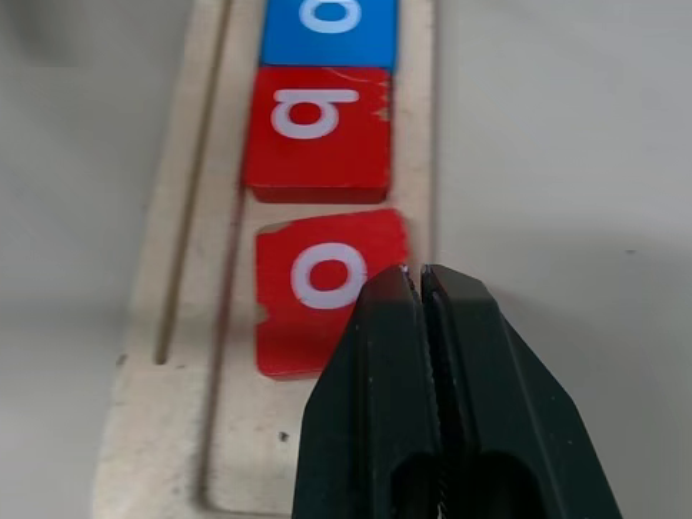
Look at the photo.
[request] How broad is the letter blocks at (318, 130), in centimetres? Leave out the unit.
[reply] 3.0
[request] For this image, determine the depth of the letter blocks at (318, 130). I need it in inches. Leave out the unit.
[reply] 4.8
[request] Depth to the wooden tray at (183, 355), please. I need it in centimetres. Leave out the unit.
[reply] 11.2
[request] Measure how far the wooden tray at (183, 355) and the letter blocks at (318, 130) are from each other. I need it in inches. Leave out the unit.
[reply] 2.1
